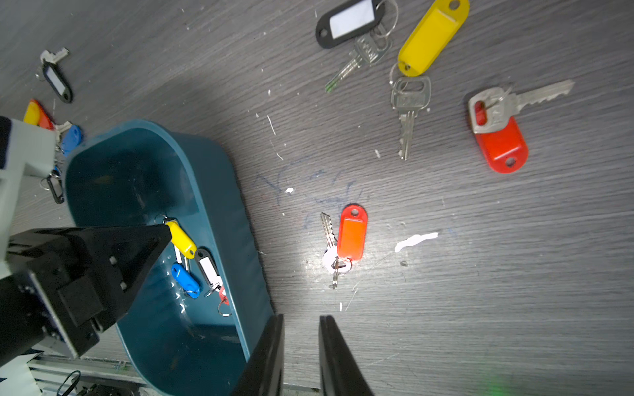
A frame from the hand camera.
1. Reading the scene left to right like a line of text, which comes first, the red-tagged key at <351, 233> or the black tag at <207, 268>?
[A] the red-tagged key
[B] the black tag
[B]
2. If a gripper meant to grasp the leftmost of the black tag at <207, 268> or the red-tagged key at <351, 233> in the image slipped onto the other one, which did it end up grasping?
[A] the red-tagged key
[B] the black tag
[A]
